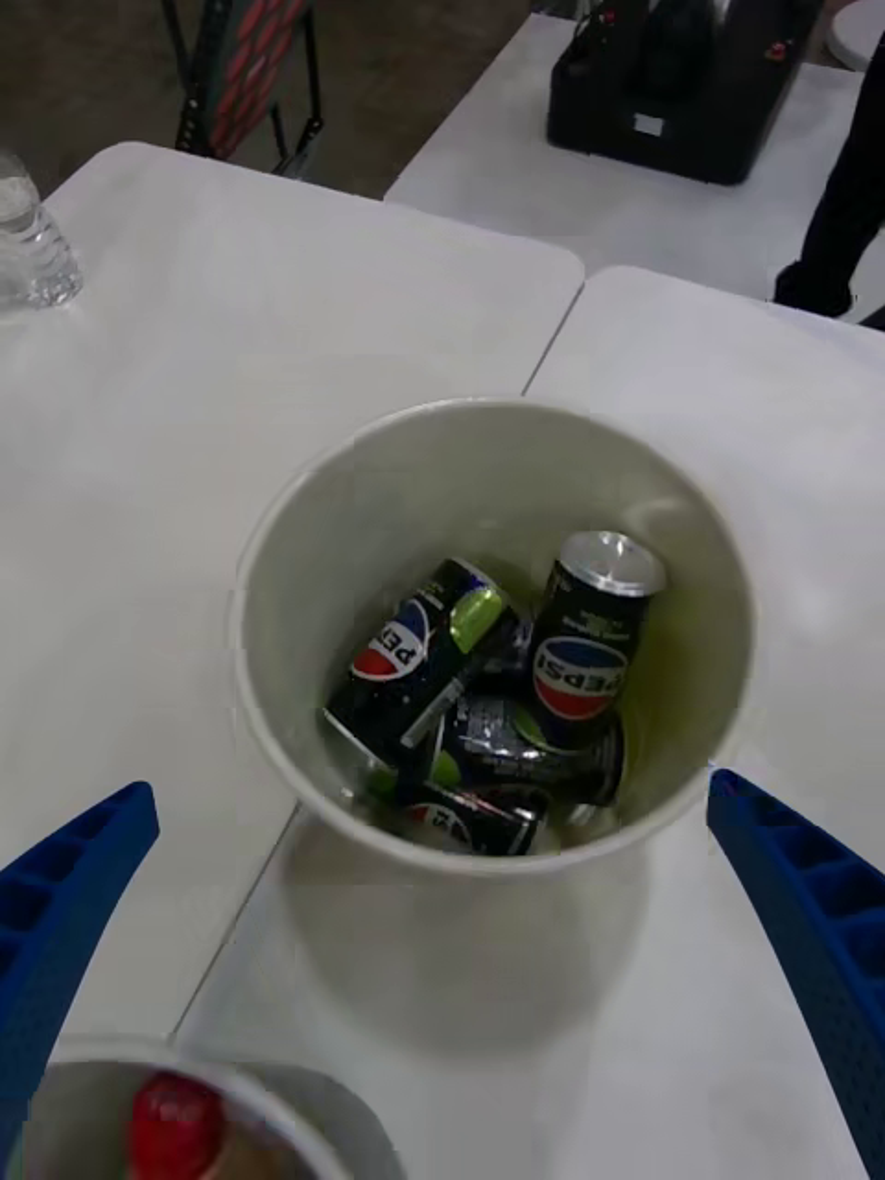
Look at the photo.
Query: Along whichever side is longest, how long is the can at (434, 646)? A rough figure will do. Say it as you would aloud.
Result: ten centimetres
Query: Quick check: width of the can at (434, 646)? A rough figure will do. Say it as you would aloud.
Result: five centimetres
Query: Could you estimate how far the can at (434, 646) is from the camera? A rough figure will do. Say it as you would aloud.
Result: thirty-five centimetres
